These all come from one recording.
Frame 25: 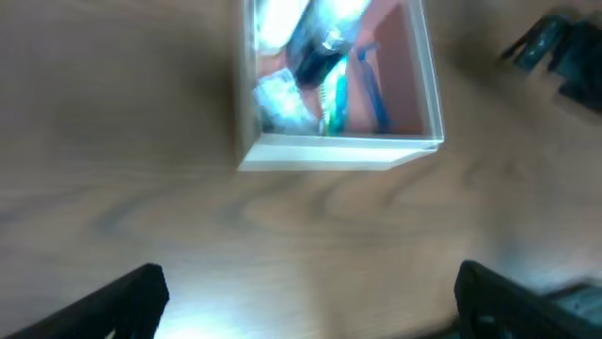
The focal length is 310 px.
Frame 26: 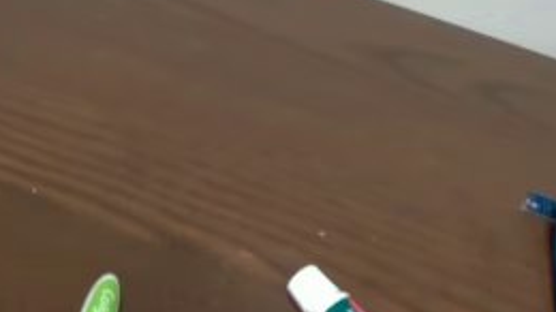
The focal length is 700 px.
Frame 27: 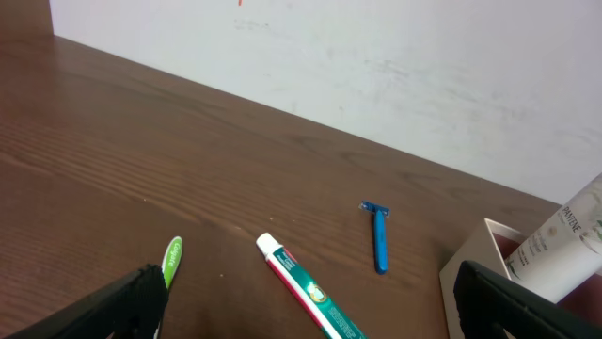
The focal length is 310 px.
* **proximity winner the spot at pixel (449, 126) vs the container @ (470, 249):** container @ (470, 249)
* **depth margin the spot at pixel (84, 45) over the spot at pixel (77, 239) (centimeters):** 33.3
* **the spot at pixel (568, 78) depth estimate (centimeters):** 51.4
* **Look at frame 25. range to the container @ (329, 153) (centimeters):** 29.7
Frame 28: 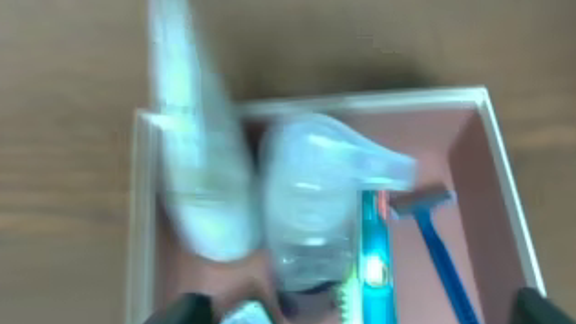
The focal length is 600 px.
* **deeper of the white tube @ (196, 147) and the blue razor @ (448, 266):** blue razor
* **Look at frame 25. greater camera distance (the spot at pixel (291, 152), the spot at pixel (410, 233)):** spot at pixel (410, 233)
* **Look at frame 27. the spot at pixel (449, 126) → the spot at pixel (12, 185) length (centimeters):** 63.9
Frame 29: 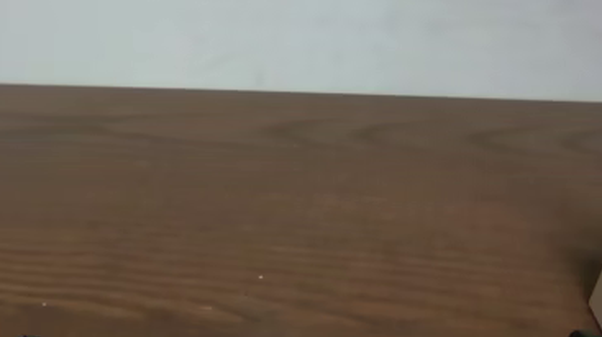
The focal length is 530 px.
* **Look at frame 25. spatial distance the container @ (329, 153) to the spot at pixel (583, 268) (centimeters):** 47.4
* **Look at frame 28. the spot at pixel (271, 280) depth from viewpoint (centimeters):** 37.9
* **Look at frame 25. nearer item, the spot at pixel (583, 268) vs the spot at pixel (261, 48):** spot at pixel (261, 48)
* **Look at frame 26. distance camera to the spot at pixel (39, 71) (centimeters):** 41.8
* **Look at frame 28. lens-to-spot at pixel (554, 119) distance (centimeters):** 42.2
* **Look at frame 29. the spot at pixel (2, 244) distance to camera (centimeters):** 37.5
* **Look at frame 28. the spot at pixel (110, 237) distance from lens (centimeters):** 39.1
